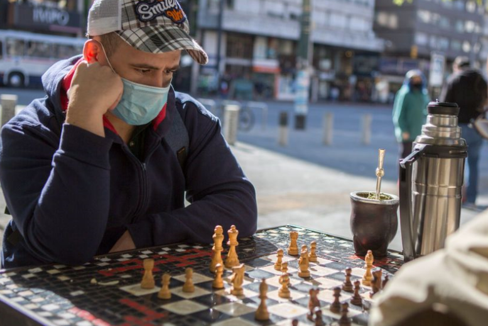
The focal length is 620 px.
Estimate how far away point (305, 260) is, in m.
2.04
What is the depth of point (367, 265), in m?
2.05
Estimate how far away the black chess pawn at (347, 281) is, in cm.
190.9
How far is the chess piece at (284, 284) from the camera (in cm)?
179.4
